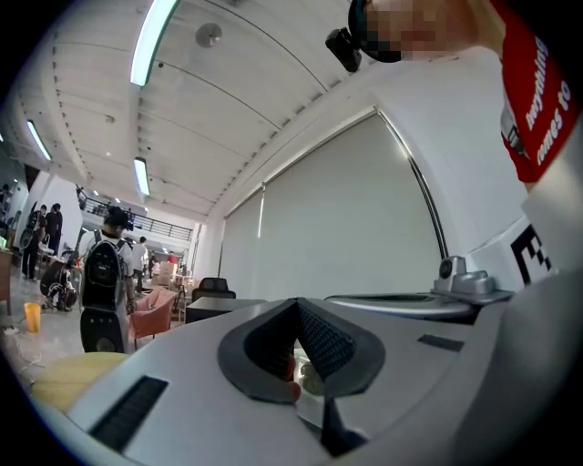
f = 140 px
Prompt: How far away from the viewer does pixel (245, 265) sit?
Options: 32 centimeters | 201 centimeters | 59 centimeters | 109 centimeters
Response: 201 centimeters

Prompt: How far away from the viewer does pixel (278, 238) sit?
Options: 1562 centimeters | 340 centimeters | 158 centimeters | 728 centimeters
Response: 158 centimeters

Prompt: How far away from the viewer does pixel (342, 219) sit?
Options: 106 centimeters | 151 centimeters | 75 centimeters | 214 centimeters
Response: 106 centimeters

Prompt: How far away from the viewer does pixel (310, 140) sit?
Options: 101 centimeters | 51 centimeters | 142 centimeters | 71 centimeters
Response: 142 centimeters

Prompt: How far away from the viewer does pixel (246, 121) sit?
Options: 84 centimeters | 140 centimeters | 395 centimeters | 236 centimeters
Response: 140 centimeters

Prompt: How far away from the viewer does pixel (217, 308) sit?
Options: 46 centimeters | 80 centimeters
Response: 46 centimeters

